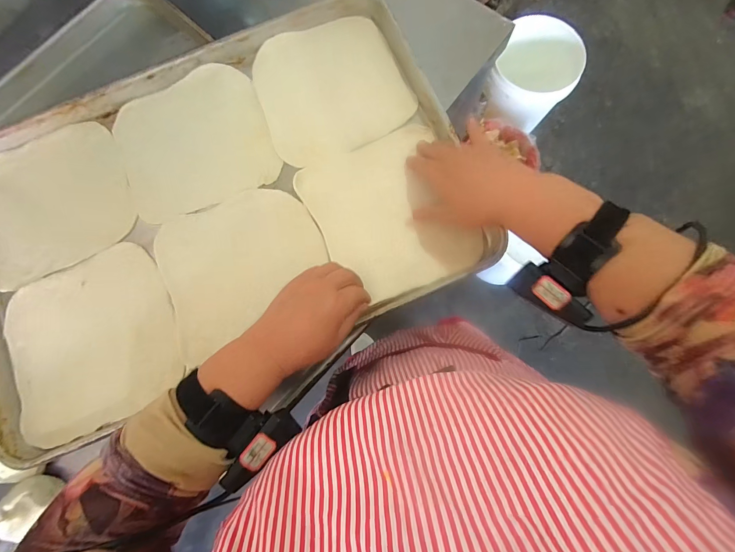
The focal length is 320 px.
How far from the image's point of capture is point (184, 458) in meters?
0.240

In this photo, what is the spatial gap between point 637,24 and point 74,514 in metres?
2.227

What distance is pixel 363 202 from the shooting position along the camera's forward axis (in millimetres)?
401

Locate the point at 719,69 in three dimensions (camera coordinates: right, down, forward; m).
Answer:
(1.496, -0.876, 1.370)

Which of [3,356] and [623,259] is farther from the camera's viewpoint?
[3,356]

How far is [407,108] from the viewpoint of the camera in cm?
42.0

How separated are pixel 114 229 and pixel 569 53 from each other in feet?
4.482

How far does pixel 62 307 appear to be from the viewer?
0.389 meters

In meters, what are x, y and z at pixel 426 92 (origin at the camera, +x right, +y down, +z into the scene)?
(0.074, -0.231, 0.406)

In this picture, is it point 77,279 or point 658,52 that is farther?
point 658,52

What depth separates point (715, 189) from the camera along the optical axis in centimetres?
135.6

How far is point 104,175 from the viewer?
1.341ft

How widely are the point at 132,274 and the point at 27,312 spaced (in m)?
0.134

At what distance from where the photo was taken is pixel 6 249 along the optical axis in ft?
1.328

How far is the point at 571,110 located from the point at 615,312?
1.535m

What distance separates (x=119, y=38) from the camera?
505 mm

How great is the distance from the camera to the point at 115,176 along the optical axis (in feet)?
1.343

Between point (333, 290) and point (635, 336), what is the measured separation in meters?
0.252

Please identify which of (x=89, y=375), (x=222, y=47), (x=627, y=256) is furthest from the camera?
(x=222, y=47)

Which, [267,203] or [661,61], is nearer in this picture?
[267,203]

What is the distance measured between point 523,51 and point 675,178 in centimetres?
88.4

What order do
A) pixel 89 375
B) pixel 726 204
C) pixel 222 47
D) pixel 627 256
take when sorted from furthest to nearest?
pixel 726 204 > pixel 222 47 > pixel 89 375 > pixel 627 256

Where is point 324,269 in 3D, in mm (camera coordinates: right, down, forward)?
(-43, -7, 328)
